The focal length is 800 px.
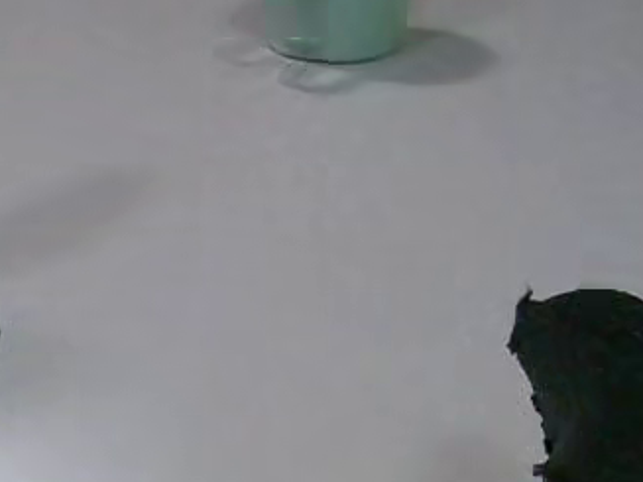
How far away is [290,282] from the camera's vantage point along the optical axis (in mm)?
265

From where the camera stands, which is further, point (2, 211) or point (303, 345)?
point (2, 211)

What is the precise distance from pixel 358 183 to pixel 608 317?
234 mm

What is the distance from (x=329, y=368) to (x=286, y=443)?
3.1cm

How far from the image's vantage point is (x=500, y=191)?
31.7cm

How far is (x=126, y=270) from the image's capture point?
26.8cm

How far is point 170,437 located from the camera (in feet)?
0.680

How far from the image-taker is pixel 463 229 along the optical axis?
11.64 inches

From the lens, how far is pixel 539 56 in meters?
0.432

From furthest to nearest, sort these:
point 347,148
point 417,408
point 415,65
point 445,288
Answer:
1. point 415,65
2. point 347,148
3. point 445,288
4. point 417,408

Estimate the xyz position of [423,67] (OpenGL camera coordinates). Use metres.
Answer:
(0.050, 0.087, -0.417)

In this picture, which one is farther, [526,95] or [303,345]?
[526,95]

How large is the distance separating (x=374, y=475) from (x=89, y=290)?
0.374 feet

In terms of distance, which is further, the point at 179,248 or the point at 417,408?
the point at 179,248

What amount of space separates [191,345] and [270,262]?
0.049m

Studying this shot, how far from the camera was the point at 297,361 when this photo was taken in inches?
9.22

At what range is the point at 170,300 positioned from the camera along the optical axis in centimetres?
25.5

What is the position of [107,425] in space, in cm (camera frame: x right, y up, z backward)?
(-5.8, -5.0, -20.9)

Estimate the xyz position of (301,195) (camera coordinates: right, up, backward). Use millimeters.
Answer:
(-8, 17, -313)

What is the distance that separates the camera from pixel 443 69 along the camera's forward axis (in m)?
0.417

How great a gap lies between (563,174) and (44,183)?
20.7 centimetres

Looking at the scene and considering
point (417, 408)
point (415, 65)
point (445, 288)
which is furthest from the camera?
point (415, 65)

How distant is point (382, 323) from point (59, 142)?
18.0 centimetres
